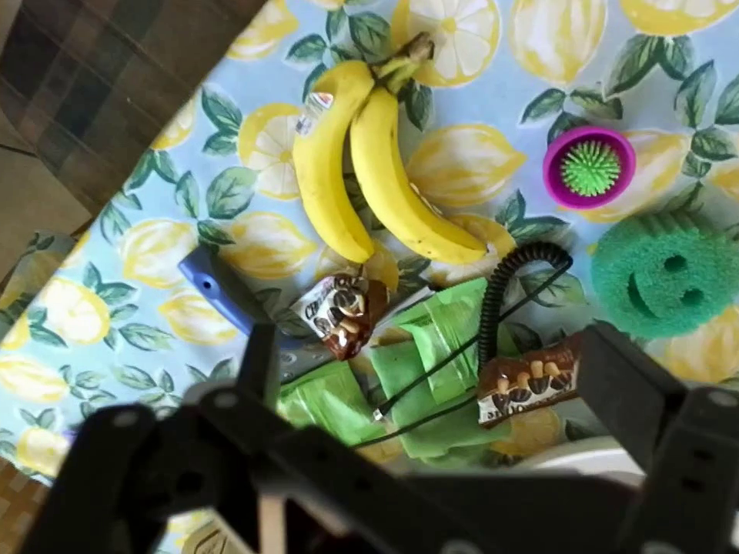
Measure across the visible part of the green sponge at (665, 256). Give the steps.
Actual size ≈ 9.5 cm
Edges: (660, 213), (675, 335)
Size in pixels = √((675 - 660)² + (335 - 213)²) = 123 px
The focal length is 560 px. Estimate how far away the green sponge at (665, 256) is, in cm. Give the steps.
Distance from the camera = focal length · actual size / size in pixels = 560 · 9.5 / 123 = 43.3 cm
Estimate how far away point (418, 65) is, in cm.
40.4
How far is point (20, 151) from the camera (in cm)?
147.4
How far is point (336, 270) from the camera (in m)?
0.497
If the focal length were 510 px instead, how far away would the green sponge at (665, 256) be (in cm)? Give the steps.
Distance from the camera = focal length · actual size / size in pixels = 510 · 9.5 / 123 = 39.4 cm
